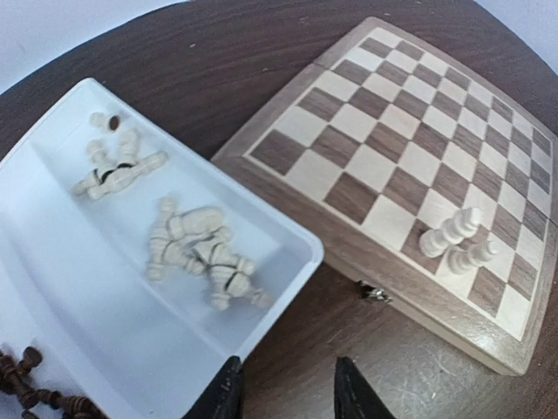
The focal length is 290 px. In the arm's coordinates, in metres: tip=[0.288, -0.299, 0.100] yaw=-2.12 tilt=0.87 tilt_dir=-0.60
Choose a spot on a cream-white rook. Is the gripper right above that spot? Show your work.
Cream-white rook: pixel (459, 227)
Spot straight below the gripper: (281, 361)
Error right in the picture ≈ 0.094 m
Error up in the picture ≈ 0.066 m
Picture right, in the arm's axes = (cos(yaw), sin(yaw)) = (cos(-2.12), sin(-2.12)) = (-0.522, -0.853)
Picture up, in the arm's axes = (-sin(yaw), cos(yaw)) = (0.853, -0.522)
Move = error right * picture right + error up * picture up = 0.094 * (-0.522, -0.853) + 0.066 * (0.853, -0.522) = (0.007, -0.115) m
New position = tip + move = (0.288, -0.299) + (0.007, -0.115) = (0.295, -0.414) m
Distance to move = sqrt(0.007^2 + (-0.115)^2) = 0.115 m
Lined up (within 0.02 m)? 0.115 >= 0.02, so no
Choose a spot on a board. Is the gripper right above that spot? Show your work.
Board: pixel (388, 137)
Spot straight below the gripper: (281, 361)
Error right in the picture ≈ 0.081 m
Error up in the picture ≈ 0.160 m
Picture right, in the arm's axes = (cos(yaw), sin(yaw)) = (cos(-2.12), sin(-2.12)) = (-0.522, -0.853)
Picture up, in the arm's axes = (-sin(yaw), cos(yaw)) = (0.853, -0.522)
Move = error right * picture right + error up * picture up = 0.081 * (-0.522, -0.853) + 0.160 * (0.853, -0.522) = (0.094, -0.153) m
New position = tip + move = (0.288, -0.299) + (0.094, -0.153) = (0.382, -0.452) m
Distance to move = sqrt(0.094^2 + (-0.153)^2) = 0.180 m
Lined up (within 0.02 m)? 0.180 >= 0.02, so no
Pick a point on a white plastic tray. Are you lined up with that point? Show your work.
White plastic tray: pixel (142, 344)
Spot straight below the gripper: (281, 361)
Error right in the picture ≈ -0.094 m
Error up in the picture ≈ 0.004 m
Picture right, in the arm's axes = (cos(yaw), sin(yaw)) = (cos(-2.12), sin(-2.12)) = (-0.522, -0.853)
Picture up, in the arm's axes = (-sin(yaw), cos(yaw)) = (0.853, -0.522)
Move = error right * picture right + error up * picture up = -0.094 * (-0.522, -0.853) + 0.004 * (0.853, -0.522) = (0.052, 0.078) m
New position = tip + move = (0.288, -0.299) + (0.052, 0.078) = (0.340, -0.221) m
Distance to move = sqrt(0.052^2 + 0.078^2) = 0.094 m
Lined up (within 0.02 m)? 0.094 >= 0.02, so no
